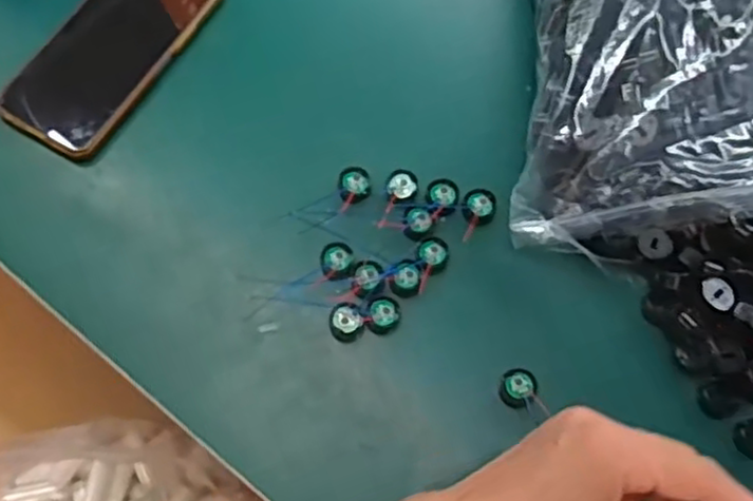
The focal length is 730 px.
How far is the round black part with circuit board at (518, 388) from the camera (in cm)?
42.7
